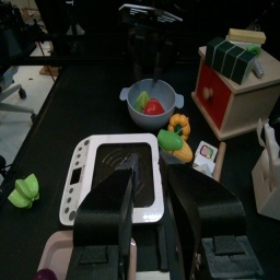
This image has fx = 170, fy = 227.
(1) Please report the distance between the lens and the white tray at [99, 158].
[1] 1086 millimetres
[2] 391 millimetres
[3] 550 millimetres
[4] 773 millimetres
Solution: 2
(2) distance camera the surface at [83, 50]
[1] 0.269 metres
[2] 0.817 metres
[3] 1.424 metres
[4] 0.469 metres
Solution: 2
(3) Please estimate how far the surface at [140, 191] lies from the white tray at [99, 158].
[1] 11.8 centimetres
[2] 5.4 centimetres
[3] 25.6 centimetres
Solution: 1
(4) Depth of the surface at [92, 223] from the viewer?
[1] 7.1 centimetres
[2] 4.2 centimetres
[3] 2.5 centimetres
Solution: 1
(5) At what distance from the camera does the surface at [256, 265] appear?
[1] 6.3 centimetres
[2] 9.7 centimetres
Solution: 1
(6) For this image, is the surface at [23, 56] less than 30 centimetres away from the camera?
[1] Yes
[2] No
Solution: 2
